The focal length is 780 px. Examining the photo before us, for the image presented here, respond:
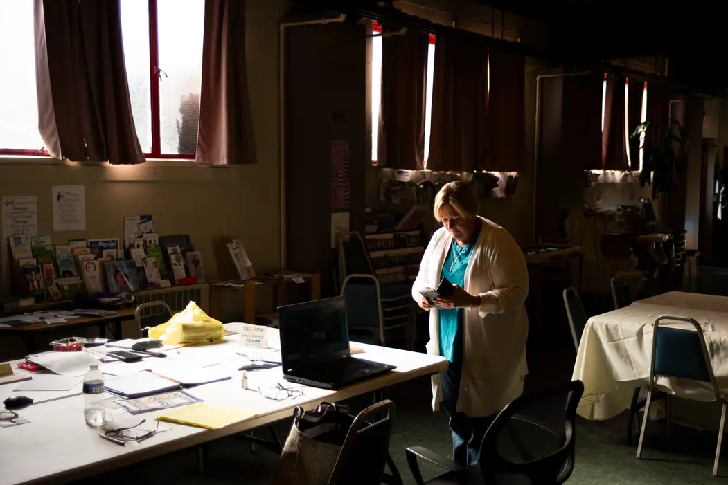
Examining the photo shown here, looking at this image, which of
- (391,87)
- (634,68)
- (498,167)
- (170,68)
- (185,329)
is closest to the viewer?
(185,329)

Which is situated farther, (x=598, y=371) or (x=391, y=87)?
(x=391, y=87)

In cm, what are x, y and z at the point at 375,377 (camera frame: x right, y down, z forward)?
(5, 57, 331)

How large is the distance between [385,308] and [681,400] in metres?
2.51

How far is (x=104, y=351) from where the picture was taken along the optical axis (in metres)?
3.75

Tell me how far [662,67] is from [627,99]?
1489mm

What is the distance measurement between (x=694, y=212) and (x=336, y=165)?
920 cm

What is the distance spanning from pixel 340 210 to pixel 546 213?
4180 mm

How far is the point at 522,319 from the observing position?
12.0 ft

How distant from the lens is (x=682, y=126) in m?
13.3

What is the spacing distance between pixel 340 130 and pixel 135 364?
12.3ft

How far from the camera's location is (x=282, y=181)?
6.87 meters

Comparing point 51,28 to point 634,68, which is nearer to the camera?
point 51,28

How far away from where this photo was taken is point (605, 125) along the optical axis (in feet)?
37.6

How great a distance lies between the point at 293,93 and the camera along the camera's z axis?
6.75 meters

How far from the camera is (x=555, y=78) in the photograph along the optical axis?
10.0 meters

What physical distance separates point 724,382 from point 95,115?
425 centimetres

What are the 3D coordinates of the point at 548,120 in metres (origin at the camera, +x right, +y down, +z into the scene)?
(2.42, -1.61, 10.11)

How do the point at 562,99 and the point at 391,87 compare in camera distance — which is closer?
the point at 391,87

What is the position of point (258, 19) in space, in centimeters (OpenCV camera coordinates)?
(-87, -185, 654)

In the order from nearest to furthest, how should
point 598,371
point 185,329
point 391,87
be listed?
point 185,329 → point 598,371 → point 391,87

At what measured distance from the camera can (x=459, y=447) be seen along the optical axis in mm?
3702

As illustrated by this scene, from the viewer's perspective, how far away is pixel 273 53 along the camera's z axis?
6698 millimetres
